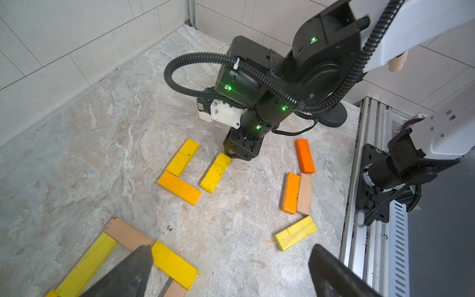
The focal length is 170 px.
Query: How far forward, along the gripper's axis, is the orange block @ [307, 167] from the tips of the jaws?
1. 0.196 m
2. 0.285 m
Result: 2
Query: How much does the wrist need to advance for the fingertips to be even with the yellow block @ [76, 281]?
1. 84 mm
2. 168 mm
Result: 1
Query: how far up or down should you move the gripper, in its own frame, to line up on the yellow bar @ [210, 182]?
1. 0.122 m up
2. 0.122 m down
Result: 2
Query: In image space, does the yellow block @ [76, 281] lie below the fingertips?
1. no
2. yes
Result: 2
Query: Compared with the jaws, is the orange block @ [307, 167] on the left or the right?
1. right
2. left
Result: 1
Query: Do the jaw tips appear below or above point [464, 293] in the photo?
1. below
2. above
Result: 2
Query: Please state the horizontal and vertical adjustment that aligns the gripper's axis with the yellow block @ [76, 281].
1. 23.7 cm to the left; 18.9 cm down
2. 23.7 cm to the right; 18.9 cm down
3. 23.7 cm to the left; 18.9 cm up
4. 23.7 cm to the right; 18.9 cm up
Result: 1
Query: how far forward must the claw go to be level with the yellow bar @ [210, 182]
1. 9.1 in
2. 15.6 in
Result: 1
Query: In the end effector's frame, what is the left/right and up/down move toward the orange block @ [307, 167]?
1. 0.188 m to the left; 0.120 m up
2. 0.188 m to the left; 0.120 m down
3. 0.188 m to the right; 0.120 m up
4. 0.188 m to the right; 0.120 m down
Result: 4
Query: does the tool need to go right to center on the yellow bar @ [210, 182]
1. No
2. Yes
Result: 1
